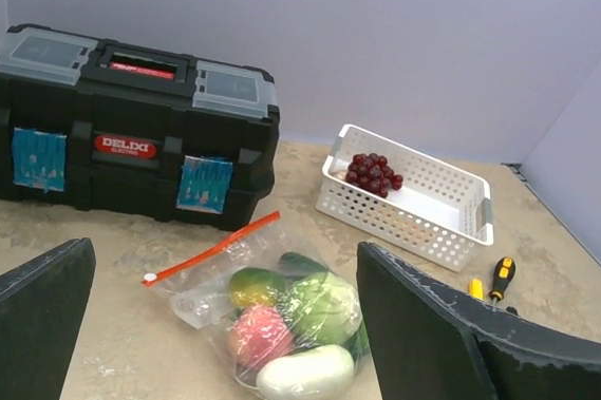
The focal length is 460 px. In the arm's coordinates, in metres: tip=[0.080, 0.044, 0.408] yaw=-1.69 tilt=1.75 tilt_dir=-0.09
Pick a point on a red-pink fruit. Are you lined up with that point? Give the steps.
Red-pink fruit: pixel (261, 339)
Going straight down, the gripper lands: below the picture
Offset right in the picture: about 0.100 m
Offset up in the picture: about 0.191 m
Picture right, in the arm's axes = (cos(yaw), sin(yaw)) = (cos(-1.69), sin(-1.69)) = (-0.119, -0.993)
Picture up, in the arm's axes = (-sin(yaw), cos(yaw)) = (0.993, -0.119)
Move = offset right * picture right + offset up * picture up = 0.100 * (-0.119, -0.993) + 0.191 * (0.993, -0.119) = (0.178, -0.122) m
Goal = tip + move = (0.080, 0.044) + (0.178, -0.122) = (0.258, -0.078) m
Distance to move = sqrt(0.178^2 + (-0.122)^2) = 0.216 m
Lined up (within 0.02 m)? 0.216 >= 0.02, so no
